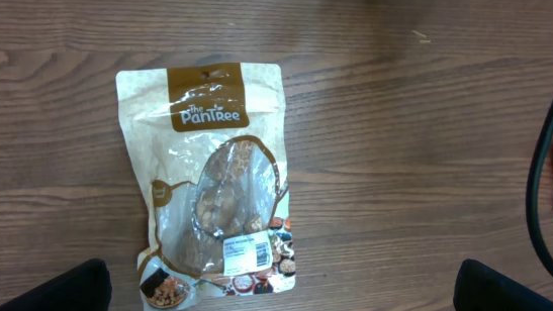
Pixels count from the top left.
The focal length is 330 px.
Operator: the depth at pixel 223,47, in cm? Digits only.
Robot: 32.7
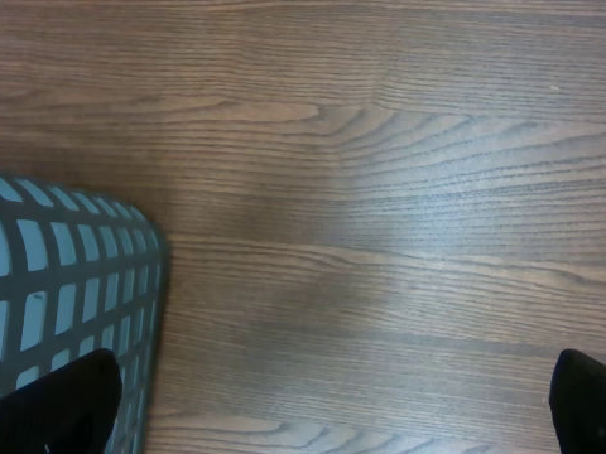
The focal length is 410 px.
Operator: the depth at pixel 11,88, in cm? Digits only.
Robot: 39.9
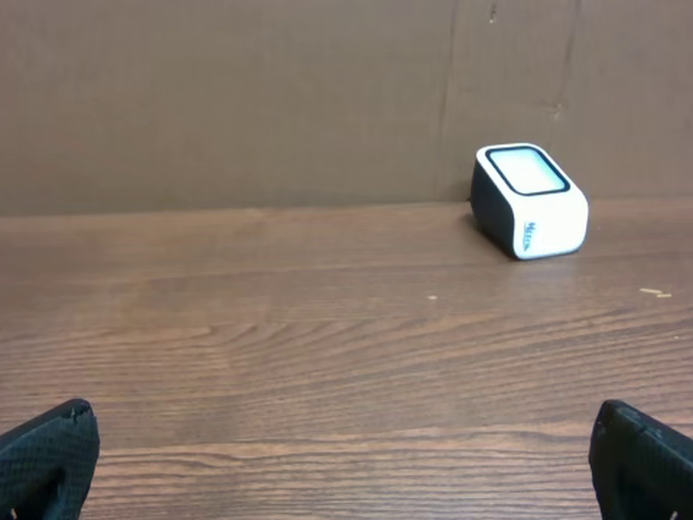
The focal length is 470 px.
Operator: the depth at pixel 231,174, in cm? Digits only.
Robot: 62.4
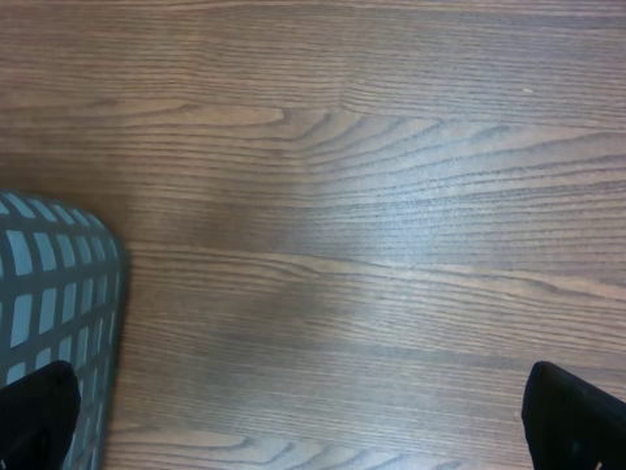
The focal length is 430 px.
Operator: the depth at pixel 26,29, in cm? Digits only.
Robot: 36.4
